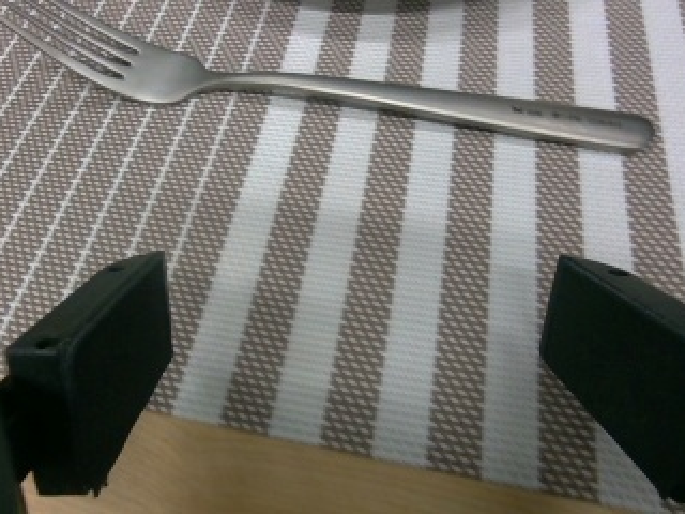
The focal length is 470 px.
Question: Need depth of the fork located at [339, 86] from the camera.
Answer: In this image, the depth of the fork located at [339, 86] is roughly 5.5 in.

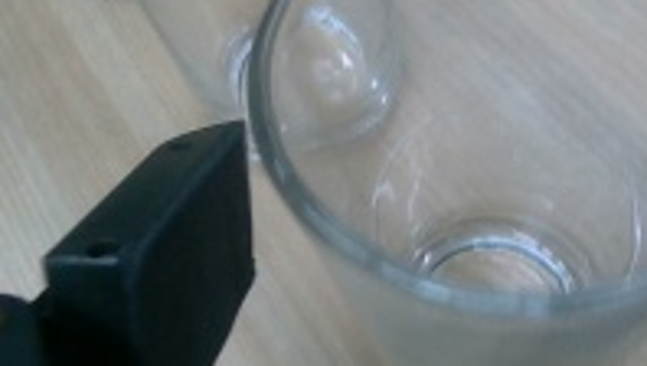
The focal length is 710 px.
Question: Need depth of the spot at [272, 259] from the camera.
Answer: In this image, the depth of the spot at [272, 259] is roughly 7.6 in.

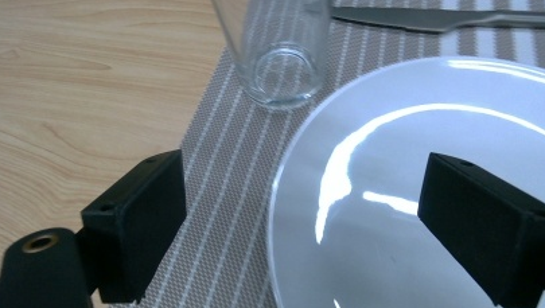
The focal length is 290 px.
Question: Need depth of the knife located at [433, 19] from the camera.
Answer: In this image, the depth of the knife located at [433, 19] is roughly 8.2 in.

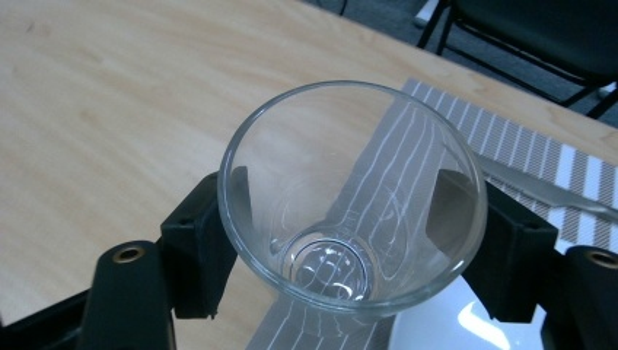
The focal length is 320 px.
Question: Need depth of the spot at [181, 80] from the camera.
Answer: In this image, the depth of the spot at [181, 80] is roughly 11.8 in.

